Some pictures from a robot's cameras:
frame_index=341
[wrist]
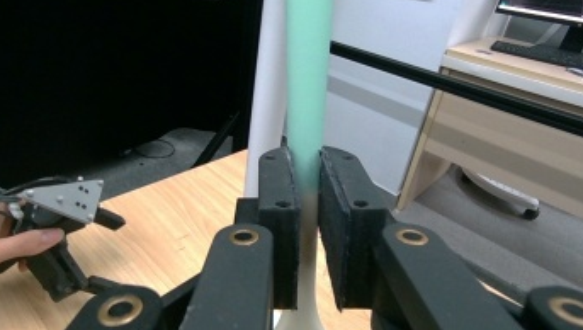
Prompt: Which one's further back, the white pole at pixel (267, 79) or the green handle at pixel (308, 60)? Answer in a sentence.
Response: Between the white pole at pixel (267, 79) and the green handle at pixel (308, 60), the more distant from the lens is the white pole.

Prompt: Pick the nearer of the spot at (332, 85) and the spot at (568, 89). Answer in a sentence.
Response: Between the spot at (332, 85) and the spot at (568, 89), the lens is nearest to the spot at (568, 89).

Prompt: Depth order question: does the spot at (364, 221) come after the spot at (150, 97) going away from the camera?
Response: no

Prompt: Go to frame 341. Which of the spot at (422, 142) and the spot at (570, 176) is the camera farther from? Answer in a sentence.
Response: Of the spot at (422, 142) and the spot at (570, 176), the more distant from the viewpoint is the spot at (422, 142).

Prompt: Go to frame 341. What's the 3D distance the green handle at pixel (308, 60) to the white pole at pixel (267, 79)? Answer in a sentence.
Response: The 3D distance between the green handle at pixel (308, 60) and the white pole at pixel (267, 79) comes to 0.11 meters.

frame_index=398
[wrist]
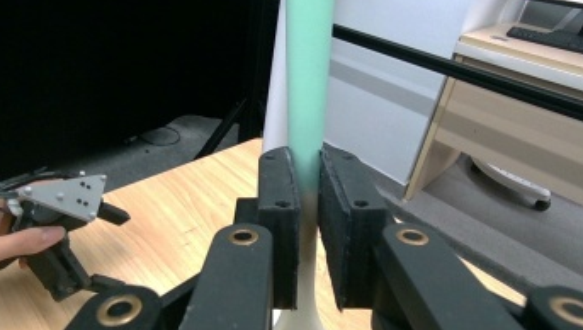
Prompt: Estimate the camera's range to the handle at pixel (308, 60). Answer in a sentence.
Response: The distance between the lens and the handle at pixel (308, 60) is 0.09 meters.

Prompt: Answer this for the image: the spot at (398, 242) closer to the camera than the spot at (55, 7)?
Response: yes

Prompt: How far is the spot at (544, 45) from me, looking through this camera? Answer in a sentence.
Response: The depth of the spot at (544, 45) is 1.39 meters.

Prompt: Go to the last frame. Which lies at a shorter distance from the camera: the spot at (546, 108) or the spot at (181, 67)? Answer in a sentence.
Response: When the spot at (546, 108) and the spot at (181, 67) are compared by distance to the camera, the closer is the spot at (546, 108).

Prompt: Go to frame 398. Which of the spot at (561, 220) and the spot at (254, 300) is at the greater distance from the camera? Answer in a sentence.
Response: Of the spot at (561, 220) and the spot at (254, 300), the one sitting further away is the spot at (561, 220).

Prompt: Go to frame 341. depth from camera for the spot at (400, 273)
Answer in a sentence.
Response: The spot at (400, 273) has a depth from the camera of 0.06 meters.

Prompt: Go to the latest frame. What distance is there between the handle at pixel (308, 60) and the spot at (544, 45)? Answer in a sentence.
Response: In the real scene, the handle at pixel (308, 60) and the spot at (544, 45) are separated by 1.66 meters, point to point.

